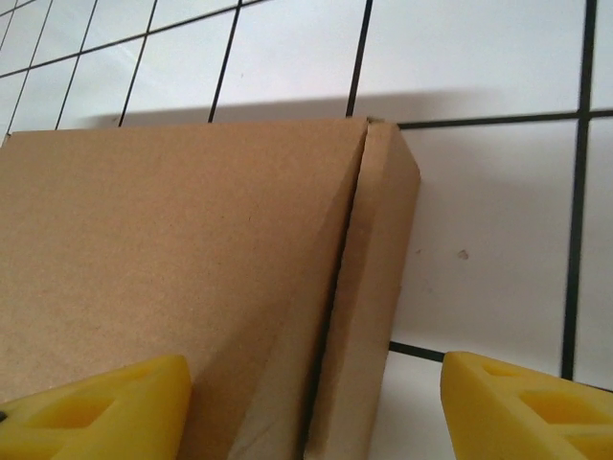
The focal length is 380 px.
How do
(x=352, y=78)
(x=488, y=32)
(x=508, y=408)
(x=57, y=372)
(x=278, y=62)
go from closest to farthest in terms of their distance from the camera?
1. (x=508, y=408)
2. (x=57, y=372)
3. (x=488, y=32)
4. (x=352, y=78)
5. (x=278, y=62)

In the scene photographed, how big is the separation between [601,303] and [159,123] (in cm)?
27.4

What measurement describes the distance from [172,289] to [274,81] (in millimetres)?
151

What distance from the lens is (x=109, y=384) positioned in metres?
0.076

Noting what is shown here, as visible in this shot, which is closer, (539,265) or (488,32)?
(539,265)

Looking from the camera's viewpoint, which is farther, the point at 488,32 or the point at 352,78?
the point at 352,78

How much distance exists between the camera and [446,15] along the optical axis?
18.2cm

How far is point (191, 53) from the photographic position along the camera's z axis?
0.900 feet

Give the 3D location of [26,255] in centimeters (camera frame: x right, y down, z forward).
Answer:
(-13.1, 1.0, 17.5)

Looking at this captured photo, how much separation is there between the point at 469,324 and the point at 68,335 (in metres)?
0.153

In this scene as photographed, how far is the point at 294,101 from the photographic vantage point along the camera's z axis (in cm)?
21.6

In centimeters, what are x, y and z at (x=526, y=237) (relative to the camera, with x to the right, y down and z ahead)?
(8.4, 0.1, 14.3)

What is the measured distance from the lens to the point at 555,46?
6.08 inches

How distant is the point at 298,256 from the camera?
0.364 ft

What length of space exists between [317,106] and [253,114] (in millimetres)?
44

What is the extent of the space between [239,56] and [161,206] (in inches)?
5.80

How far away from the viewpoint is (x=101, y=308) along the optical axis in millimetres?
138

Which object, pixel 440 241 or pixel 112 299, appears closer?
pixel 112 299

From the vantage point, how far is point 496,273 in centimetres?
14.5

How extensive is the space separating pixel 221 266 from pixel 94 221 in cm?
7.7

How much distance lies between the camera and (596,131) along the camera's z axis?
14.0 cm

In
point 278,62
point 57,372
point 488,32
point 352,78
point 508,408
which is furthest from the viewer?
point 278,62

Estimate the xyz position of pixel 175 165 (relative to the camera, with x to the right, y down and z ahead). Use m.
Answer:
(-0.053, -0.028, 0.154)
